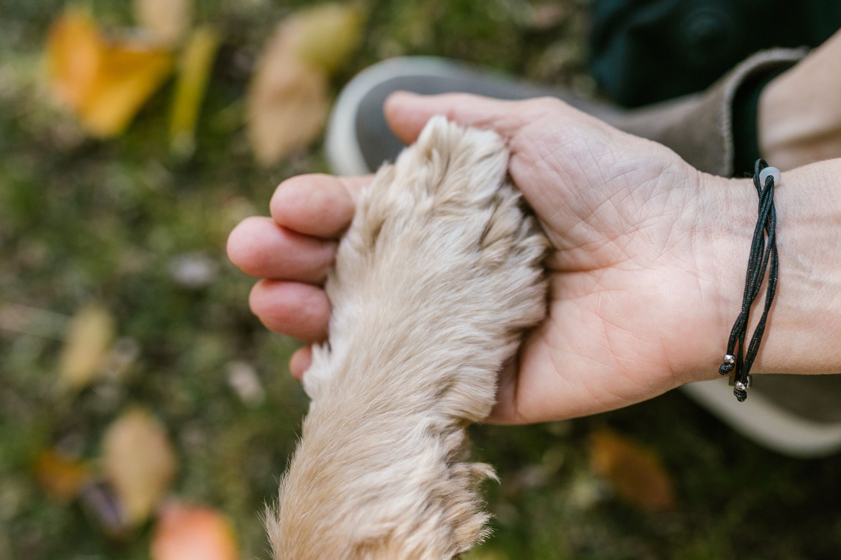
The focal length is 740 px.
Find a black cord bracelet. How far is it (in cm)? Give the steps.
Position in the image: (753, 282)
Endpoints: (738, 400), (772, 168)
Size in pixels = √((772 - 738)² + (400 - 168)²) = 234 px
Physical size ≈ 6.9 cm
Distance from the camera = focal length · physical size / size in pixels = 740 · 6.9 / 234 = 21.8 cm
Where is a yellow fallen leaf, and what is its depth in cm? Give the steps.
Position in the image: (191, 89)
Endpoints: (178, 153), (204, 27)
Size in pixels = √((204 - 178)² + (153 - 27)²) = 129 px
Physical size ≈ 6.4 cm
Distance from the camera = focal length · physical size / size in pixels = 740 · 6.4 / 129 = 36.7 cm
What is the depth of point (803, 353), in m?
0.218
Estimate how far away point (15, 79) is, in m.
0.382
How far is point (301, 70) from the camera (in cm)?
35.1
